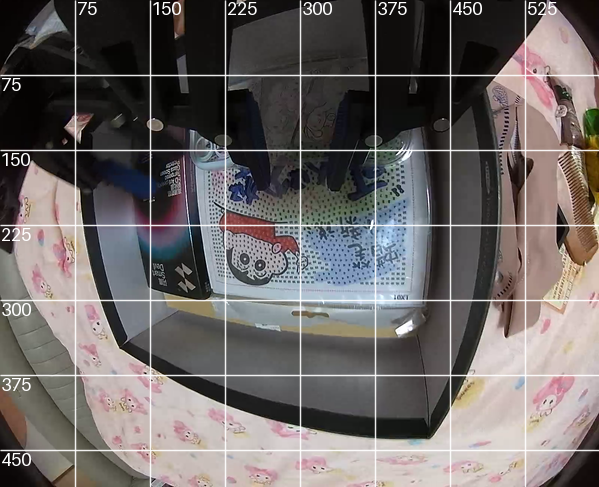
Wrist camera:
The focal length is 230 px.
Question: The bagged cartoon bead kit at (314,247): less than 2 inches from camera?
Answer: nope

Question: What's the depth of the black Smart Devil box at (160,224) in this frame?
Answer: About 7.7 inches.

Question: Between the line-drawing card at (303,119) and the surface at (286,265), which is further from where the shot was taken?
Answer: The surface at (286,265).

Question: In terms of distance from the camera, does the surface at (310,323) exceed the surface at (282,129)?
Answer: yep

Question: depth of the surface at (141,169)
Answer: Roughly 7.6 inches from the viewpoint.

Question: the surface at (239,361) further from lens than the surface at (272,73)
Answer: yep

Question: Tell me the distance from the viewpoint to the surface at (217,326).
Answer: The camera is 8.9 inches from the surface at (217,326).

